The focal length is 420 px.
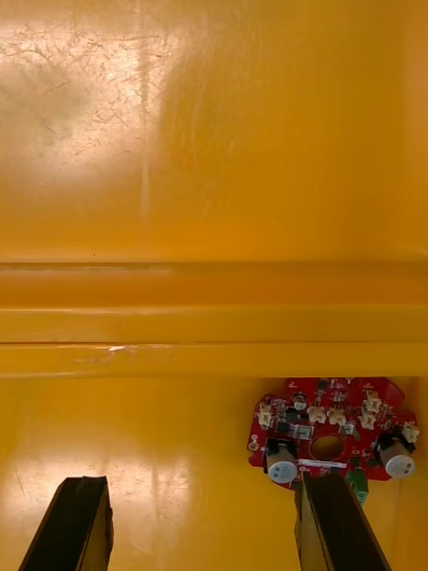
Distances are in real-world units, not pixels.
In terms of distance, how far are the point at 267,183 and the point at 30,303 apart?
0.125 m

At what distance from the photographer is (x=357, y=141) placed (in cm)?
21.0

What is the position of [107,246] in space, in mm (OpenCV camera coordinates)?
(-56, -20, 220)

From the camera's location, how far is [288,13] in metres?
0.196

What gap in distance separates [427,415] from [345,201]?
124mm

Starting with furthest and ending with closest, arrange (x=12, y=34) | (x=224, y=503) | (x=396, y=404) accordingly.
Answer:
(x=224, y=503)
(x=396, y=404)
(x=12, y=34)

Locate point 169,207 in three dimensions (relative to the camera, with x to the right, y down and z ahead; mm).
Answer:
(-23, -40, 216)

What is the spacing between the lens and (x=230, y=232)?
0.220m

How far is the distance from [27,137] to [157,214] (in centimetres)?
7.4

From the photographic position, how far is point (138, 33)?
19.7 centimetres

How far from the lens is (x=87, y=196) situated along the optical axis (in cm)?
21.4

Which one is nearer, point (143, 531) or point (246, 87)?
point (246, 87)

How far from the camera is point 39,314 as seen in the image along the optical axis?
16.3 centimetres

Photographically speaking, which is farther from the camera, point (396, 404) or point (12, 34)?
point (396, 404)

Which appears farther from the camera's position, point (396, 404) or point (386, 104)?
point (396, 404)

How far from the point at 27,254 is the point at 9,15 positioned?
11.2 cm

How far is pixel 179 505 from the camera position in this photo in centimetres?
25.8

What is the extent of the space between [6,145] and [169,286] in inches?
4.33

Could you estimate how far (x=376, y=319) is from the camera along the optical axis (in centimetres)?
16.4

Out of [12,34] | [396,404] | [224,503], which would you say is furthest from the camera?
[224,503]

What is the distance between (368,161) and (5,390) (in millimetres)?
232

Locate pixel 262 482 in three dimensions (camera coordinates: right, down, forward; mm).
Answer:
(30, 119, 254)

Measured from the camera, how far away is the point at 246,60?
20.1 centimetres
